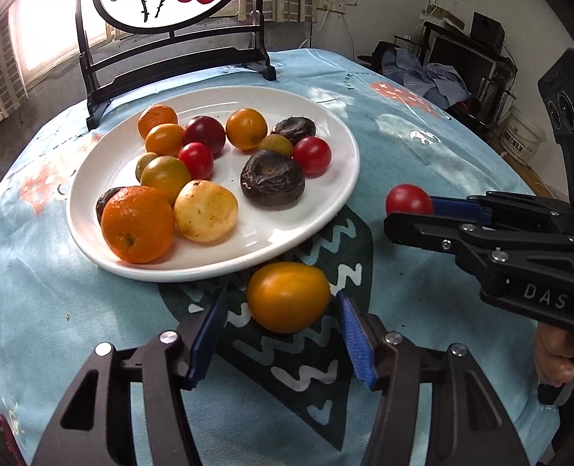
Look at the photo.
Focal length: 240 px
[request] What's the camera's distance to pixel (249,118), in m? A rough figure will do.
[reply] I'd say 0.18 meters.
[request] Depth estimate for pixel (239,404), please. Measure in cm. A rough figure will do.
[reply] Approximately 9 centimeters.
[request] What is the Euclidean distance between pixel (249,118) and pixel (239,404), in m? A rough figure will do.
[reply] My estimate is 0.21 meters.
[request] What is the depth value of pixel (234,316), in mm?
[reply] Approximately 124 millimeters.
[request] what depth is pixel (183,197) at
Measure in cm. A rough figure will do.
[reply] It's about 12 centimeters away.
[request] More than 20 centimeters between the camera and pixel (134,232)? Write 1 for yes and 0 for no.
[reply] 0
